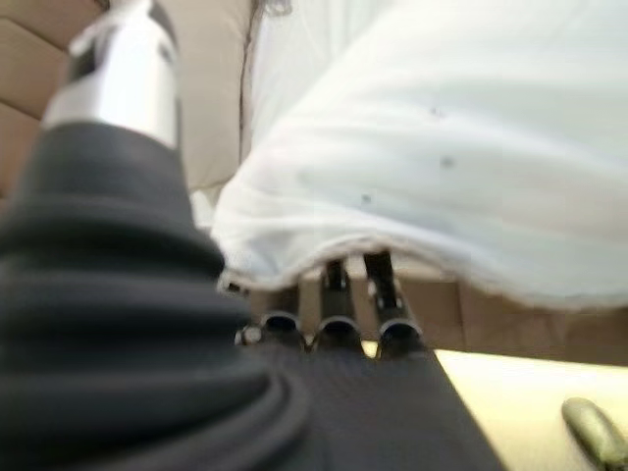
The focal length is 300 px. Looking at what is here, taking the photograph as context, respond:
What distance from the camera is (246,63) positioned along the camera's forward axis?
29.86 inches

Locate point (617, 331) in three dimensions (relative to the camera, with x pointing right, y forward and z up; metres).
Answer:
(0.423, 0.409, -0.150)

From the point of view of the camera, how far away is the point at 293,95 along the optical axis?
0.633m

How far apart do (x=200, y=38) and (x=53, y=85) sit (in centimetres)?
35.5

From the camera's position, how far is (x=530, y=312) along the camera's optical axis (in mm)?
462

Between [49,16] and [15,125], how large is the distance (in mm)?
295

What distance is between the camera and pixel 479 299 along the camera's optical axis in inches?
19.58

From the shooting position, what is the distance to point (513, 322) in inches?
18.52

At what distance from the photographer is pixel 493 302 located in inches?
19.20

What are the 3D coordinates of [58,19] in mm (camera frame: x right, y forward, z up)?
(-567, 761, 476)

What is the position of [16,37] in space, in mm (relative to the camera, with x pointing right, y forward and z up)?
(-612, 694, 394)

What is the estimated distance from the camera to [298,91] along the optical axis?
62.9 cm

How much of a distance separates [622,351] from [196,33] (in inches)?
37.47

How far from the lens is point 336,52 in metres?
0.603

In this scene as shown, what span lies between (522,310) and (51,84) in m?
1.030

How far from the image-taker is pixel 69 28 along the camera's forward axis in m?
0.773
